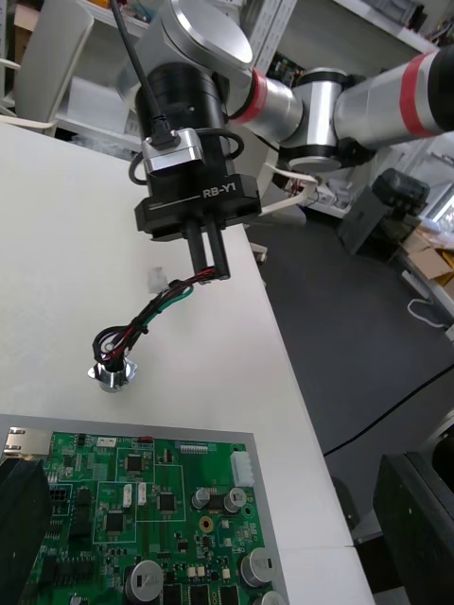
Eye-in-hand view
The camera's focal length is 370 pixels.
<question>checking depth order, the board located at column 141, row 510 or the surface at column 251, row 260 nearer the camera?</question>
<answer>Going with the board located at column 141, row 510.</answer>
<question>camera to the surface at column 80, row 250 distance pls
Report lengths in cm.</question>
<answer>I'd estimate 63.6 cm.</answer>
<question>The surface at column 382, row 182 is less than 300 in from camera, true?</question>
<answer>yes</answer>
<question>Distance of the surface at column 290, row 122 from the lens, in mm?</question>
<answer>I'd say 517 mm.</answer>
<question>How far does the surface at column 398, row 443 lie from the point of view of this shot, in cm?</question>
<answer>176.1 cm.</answer>
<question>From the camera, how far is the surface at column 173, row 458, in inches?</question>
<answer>Approximately 10.5 in.</answer>
